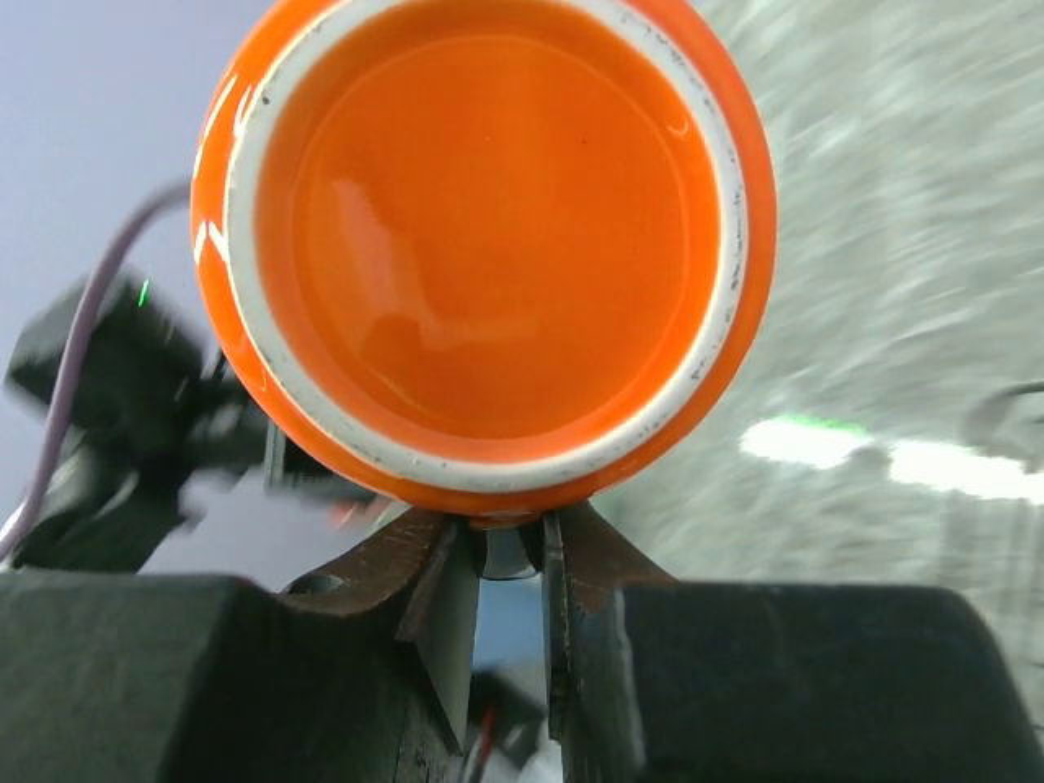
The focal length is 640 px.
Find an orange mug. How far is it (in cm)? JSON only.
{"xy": [483, 219], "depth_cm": 9.3}
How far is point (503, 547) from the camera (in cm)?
12.1
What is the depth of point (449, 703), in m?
0.087
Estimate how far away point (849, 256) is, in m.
0.475
